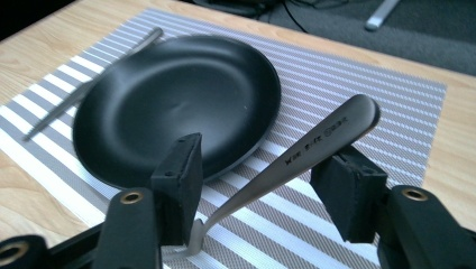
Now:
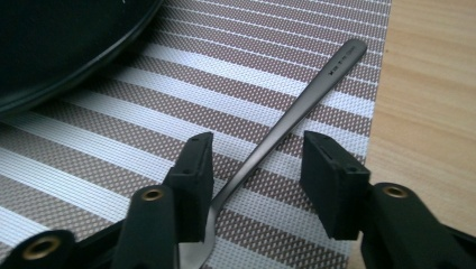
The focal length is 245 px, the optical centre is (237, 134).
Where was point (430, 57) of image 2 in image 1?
[464, 176]
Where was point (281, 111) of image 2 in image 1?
hidden
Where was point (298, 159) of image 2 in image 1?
hidden
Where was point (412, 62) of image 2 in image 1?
[449, 177]
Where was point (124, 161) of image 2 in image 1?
[247, 220]
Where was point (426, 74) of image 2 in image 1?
[459, 189]
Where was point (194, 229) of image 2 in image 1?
on the gripper
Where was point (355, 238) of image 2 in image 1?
on the gripper
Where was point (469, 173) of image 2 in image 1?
out of view
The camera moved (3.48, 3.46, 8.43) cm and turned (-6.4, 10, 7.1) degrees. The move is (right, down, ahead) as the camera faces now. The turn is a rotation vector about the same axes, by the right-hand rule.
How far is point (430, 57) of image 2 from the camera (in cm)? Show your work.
Match in image 1: (464, 176)
Lens distortion: small
Corrected for the turn = (464, 176) rotated by (6.4, -10, -7.1) degrees = (395, 123)
Parallax in y = 123 - 57 = 66 px
Pixels from centre = 123 - 134 = -11 px
Depth = (focal length · move down - pixels from centre · move ahead) / parallax = (245 · 3.46 - (-11) · 8.43) / 66 = (847.7 - (-92.73)) / 66 = 940.43 / 66 = 14.2 cm
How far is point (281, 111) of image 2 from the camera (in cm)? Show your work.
Match in image 1: hidden, so can't triangulate
Estimated depth ≈ 12.7 cm
